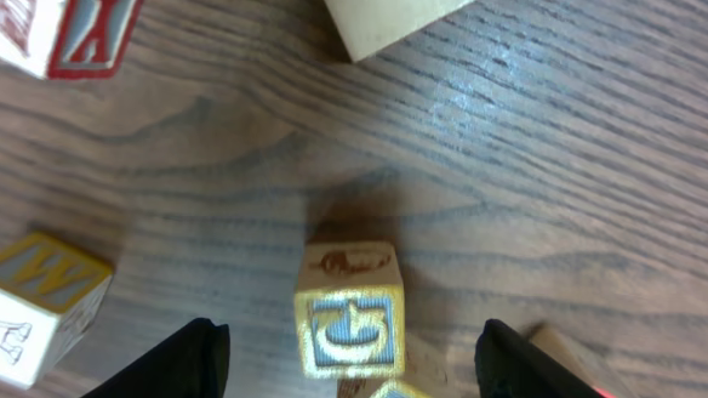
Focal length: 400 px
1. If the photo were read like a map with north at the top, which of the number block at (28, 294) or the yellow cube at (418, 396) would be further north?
the number block
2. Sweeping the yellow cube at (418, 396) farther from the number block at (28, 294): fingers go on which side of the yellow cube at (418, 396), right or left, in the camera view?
left
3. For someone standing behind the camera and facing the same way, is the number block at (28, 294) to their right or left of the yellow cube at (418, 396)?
left
